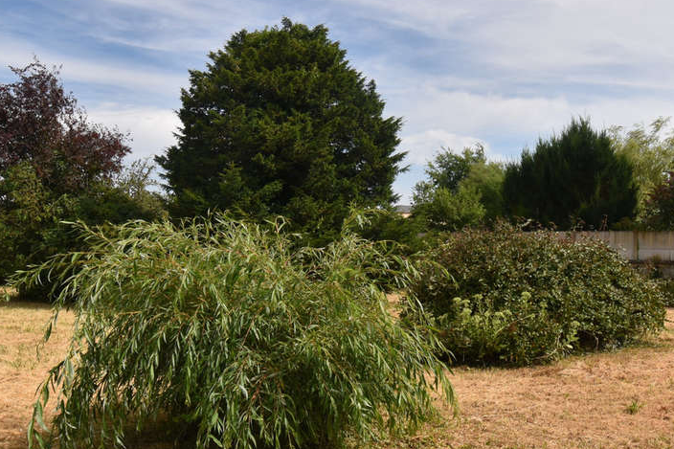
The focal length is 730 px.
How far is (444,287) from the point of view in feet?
22.1

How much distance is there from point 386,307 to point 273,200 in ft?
29.1

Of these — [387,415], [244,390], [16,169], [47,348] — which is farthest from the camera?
[16,169]

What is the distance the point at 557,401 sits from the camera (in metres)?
4.84

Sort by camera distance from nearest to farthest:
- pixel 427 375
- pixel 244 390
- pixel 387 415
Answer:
1. pixel 244 390
2. pixel 387 415
3. pixel 427 375

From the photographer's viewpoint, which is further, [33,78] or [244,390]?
[33,78]

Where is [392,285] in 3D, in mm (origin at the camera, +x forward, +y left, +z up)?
(4269, -326, -364)

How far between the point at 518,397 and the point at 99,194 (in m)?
10.3

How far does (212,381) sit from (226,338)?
20 cm

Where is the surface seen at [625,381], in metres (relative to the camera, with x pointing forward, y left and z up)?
(5.35, -2.16, -1.17)

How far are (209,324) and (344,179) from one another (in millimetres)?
9487

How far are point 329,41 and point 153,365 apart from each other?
11778 mm

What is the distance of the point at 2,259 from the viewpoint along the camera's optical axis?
43.3 ft

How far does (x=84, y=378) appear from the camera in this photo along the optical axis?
3.42 meters

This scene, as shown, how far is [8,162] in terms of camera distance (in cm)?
1393

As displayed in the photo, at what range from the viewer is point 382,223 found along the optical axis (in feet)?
41.1

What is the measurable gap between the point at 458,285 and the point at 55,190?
928cm

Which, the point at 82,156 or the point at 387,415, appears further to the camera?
the point at 82,156

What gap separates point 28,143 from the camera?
1393 cm

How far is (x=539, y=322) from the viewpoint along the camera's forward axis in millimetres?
6151

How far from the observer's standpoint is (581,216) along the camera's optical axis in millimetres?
15881

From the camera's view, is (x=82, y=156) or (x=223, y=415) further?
(x=82, y=156)

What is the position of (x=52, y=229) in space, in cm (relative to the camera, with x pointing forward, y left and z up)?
(1251, 487, -9)
